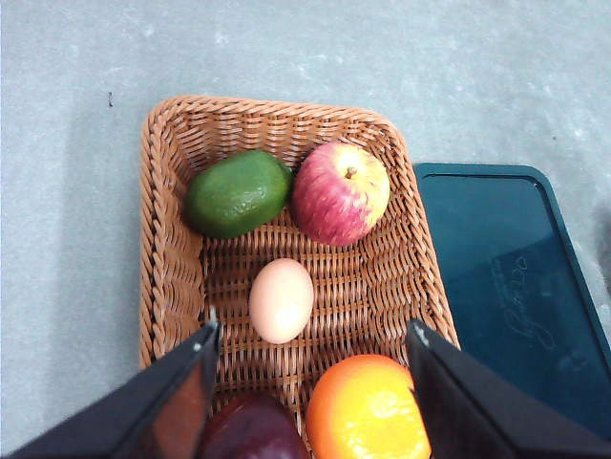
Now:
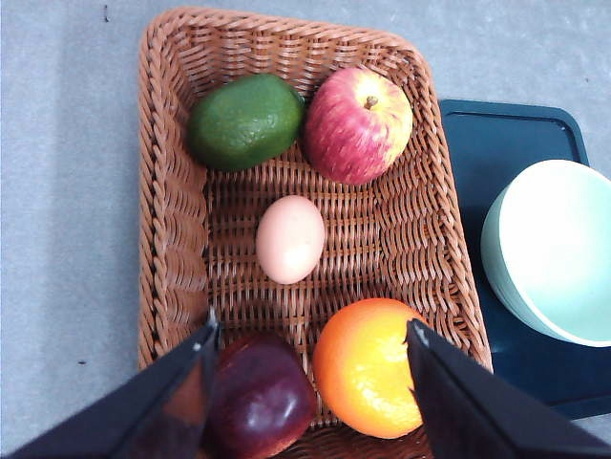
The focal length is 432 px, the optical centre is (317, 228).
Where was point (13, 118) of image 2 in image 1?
[24, 196]
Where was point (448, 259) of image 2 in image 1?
[430, 314]
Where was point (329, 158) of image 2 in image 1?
[315, 223]
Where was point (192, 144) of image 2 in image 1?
[189, 216]
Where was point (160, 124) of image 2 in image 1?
[160, 200]
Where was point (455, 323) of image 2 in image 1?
hidden
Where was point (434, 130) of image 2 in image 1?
[411, 194]
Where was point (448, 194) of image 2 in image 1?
[427, 252]
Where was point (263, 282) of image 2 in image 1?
[257, 342]
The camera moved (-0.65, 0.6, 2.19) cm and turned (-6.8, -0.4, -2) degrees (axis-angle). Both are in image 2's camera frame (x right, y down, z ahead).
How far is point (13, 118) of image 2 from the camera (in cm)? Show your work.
Match in image 1: (24, 196)
Lens distortion: small
With the camera's turn undone = (24, 196) rotated by (6.8, 0.4, 2) degrees = (26, 134)
Shift in y = 134 - 118 = 16 px
Pixels from centre = 134 - 228 = -94 px
Depth = (focal length · move down - pixels from centre · move ahead) / shift = (432 · 0.6 - (-94) · 2.19) / 16 = (259.2 - (-205.86)) / 16 = 465.06 / 16 = 29.1 cm
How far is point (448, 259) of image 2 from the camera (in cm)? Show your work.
Match in image 1: (430, 314)
Lens distortion: small
With the camera's turn undone = (430, 314) rotated by (6.8, 0.4, 2) degrees = (429, 266)
Shift in x = 429 - 448 = -19 px
Pixels from centre = 429 - 317 = 112 px
Depth = (focal length · move right - pixels from centre · move ahead) / shift = (432 · (-0.65) - 112 · 2.19) / (-19) = (-280.8 - 245.28) / (-19) = -526.08 / (-19) = 27.7 cm
